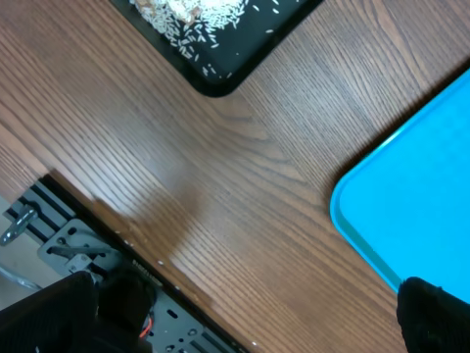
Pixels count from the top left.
Please state the horizontal and vertical adjustment that aligns the gripper's axis with the black tray at pixel [246, 43]. Answer in centimeters. Digits only. Use signs: + is right and up.
Answer:
[-0.3, 5.4]
I'd like the distance from the camera to the black tray at pixel [246, 43]. Answer in centimeters. Digits only.
Answer:
30.2
